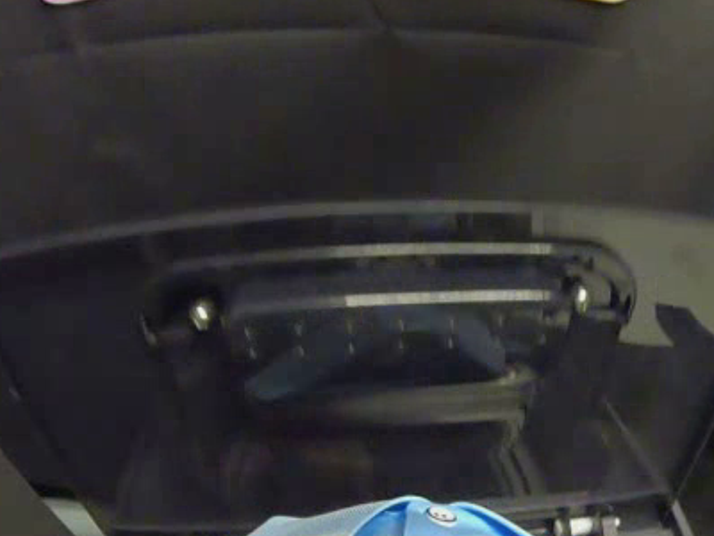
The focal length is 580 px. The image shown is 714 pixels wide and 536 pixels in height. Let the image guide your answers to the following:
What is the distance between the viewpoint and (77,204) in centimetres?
62.9

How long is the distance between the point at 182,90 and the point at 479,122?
325 mm

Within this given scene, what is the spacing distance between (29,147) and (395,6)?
0.443 m

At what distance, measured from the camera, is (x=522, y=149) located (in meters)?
0.621

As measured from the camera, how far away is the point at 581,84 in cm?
57.7

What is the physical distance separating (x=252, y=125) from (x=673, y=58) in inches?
18.68

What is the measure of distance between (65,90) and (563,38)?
1.794 feet

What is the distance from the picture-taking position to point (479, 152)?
62.5 cm

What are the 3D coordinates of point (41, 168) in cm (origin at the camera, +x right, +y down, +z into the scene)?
(-38.2, -15.0, 60.2)

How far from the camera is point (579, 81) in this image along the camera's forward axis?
22.67 inches

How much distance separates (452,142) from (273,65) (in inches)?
8.62

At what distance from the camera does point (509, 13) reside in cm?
54.0

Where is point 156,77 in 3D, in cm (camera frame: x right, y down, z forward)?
(-22.6, -24.2, 56.7)

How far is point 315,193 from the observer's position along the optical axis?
0.647 metres

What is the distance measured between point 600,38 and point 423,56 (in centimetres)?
19.4

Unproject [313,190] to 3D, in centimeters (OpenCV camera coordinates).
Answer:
(-5.1, -10.1, 64.5)

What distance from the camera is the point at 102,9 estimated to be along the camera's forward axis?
517 millimetres

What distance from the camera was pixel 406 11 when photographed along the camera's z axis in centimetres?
54.3
